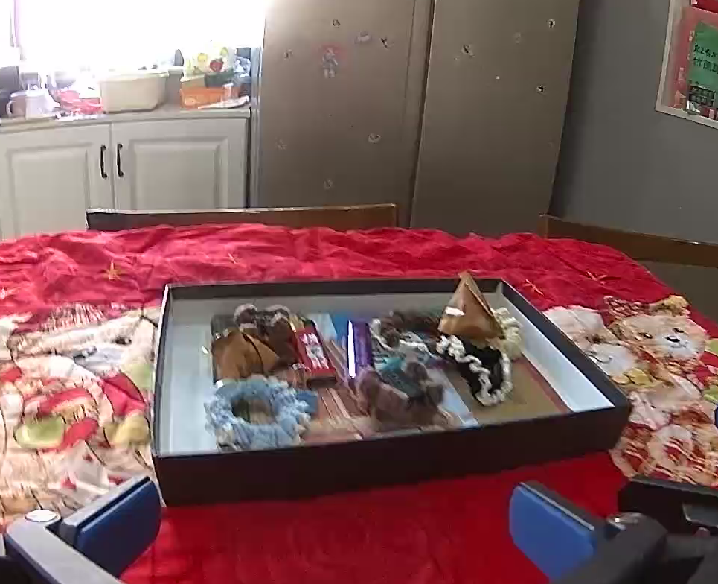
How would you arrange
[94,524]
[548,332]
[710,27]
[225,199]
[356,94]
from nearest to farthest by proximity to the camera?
[94,524], [548,332], [710,27], [356,94], [225,199]

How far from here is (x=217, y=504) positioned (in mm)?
293

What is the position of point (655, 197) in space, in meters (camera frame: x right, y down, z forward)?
(0.794, -0.271, 1.323)

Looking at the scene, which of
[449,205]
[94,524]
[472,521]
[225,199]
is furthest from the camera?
[225,199]

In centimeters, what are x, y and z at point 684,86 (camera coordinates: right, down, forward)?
(83.1, -54.8, 117.8)

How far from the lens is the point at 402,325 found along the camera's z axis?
48.2 cm

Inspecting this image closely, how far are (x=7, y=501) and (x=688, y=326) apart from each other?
0.681 m

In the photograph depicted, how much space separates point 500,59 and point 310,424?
55.95 inches

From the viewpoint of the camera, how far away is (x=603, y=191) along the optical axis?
153.1 centimetres

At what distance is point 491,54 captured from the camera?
1.462m

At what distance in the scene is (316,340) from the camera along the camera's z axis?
43.7cm

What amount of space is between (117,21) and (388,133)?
1314 millimetres

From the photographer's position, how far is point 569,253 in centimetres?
74.4

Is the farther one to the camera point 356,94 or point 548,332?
point 356,94

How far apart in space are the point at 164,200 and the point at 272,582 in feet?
5.661

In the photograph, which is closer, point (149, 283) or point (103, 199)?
point (149, 283)

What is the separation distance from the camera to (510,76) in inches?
58.99

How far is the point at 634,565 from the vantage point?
0.240 feet

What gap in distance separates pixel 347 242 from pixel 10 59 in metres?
1.836

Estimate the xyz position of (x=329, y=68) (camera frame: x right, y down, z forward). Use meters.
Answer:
(-0.075, -0.596, 1.394)

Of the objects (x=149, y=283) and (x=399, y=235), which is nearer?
(x=149, y=283)

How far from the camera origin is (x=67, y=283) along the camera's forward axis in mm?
523

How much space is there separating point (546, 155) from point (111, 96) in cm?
144.2
